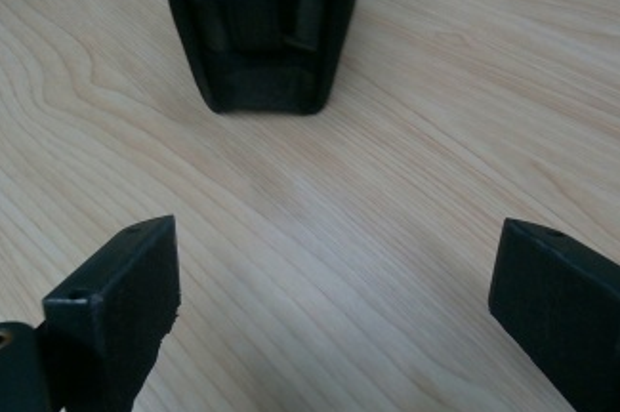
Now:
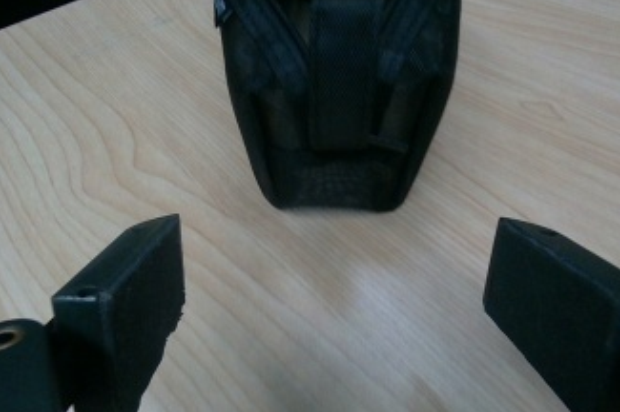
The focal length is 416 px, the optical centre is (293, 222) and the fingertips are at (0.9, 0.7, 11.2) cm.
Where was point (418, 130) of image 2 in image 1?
[327, 32]
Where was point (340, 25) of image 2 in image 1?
out of view
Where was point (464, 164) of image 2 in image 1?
[380, 80]
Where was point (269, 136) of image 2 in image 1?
[203, 38]
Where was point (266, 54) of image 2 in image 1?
out of view
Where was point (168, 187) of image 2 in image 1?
[122, 99]
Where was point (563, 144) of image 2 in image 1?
[466, 65]
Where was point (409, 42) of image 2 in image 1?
out of view
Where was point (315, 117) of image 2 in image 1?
[236, 16]
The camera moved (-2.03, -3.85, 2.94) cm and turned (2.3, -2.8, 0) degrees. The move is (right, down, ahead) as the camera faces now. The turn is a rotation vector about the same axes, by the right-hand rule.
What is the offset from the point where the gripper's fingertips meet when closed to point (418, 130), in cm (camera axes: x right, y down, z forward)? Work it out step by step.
Match in image 1: (327, 32)
Lens distortion: small
Without the rotation = (327, 32) rotated by (-2.3, 2.8, 0) degrees = (347, 51)
Disparity in y = 51 - 130 = -79 px
Pixels from centre = 51 - 222 = -171 px
Depth = (focal length · move down - pixels from centre · move ahead) / disparity = (416 · (-3.85) - (-171) · 2.94) / (-79) = (-1601.6 - (-502.74)) / (-79) = -1098.86 / (-79) = 13.9 cm
Right of the camera = (x - centre x) · depth / focal length = (418 - 293) · 13.9 / 416 = 4.2 cm
Down from the camera = (y - centre y) · depth / focal length = (130 - 222) · 13.9 / 416 = -3.1 cm
From the fingertips = (right, down, depth) - fingertips = (4.2, -3.1, 13.9) - (0.9, 0.7, 11.2) = (3.3, -3.8, 2.7) cm
Would closing now pinch that exact spot? no
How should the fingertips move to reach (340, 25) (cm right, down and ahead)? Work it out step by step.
Match in image 1: out of view, so can't triangulate
Depth ≈ 10.6 cm
Right of the camera = (x - centre x) · depth / focal length = (340 - 293) · 10.6 / 416 = 1.2 cm
Down from the camera = (y - centre y) · depth / focal length = (25 - 222) · 10.6 / 416 = -5.0 cm
From the fingertips = (right, down, depth) - fingertips = (1.2, -5.0, 10.6) - (0.9, 0.7, 11.2) = (0.3, -5.7, -0.6) cm
Would closing now pinch that exact spot? no
